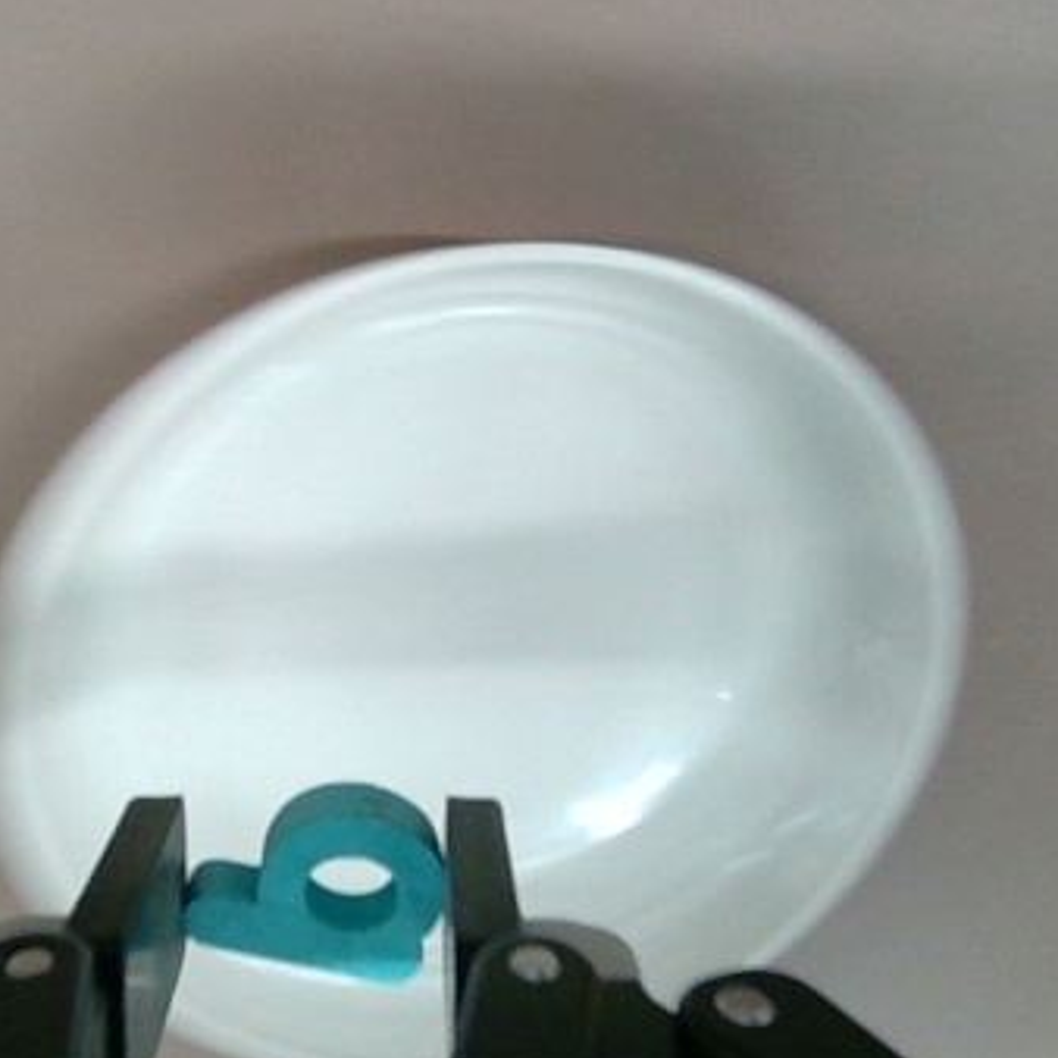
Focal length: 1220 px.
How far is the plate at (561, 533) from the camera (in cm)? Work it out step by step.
Actual span ≈ 19.5 cm
Edges: (18, 534), (957, 670)
Span in pixels = √((957 - 18)² + (670 - 534)²) = 949 px
Depth = focal length · actual span / span in pixels = 1220 · 19.5 / 949 = 25.1 cm
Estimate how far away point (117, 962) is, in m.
0.12
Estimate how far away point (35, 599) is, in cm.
22.6
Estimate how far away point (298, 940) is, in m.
0.15
